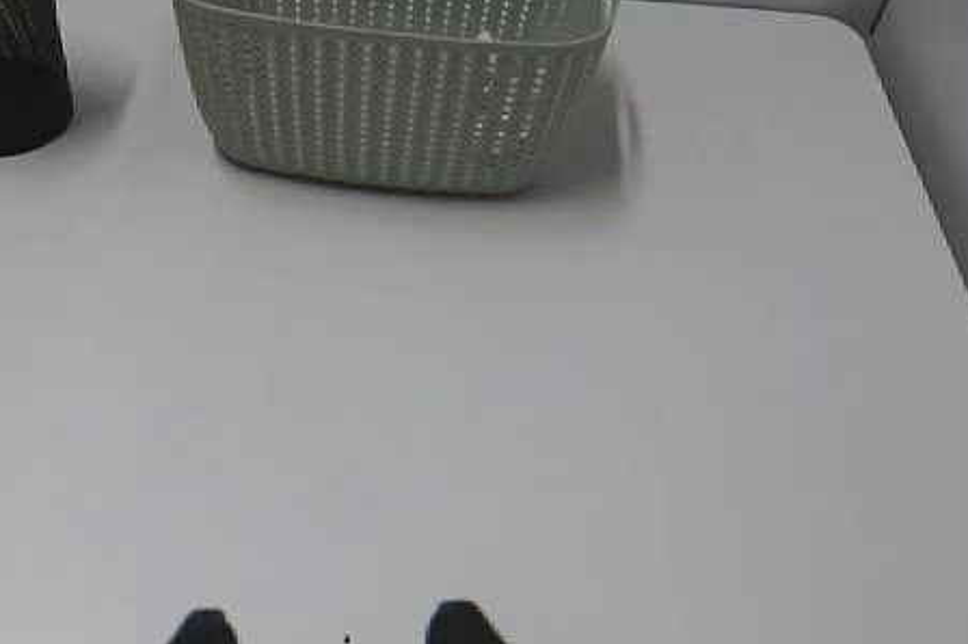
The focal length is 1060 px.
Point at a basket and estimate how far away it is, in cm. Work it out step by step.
Location: (409, 89)
Edge pixels: (195, 92), (580, 92)
Span in pixels = 580 - 195 = 385 px
Real span: about 17.6 cm
Depth = focal length * real span / span in pixels = 1060 * 17.6 / 385 = 48.5 cm
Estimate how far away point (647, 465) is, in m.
0.42
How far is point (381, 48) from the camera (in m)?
0.45
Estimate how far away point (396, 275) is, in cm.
48.4
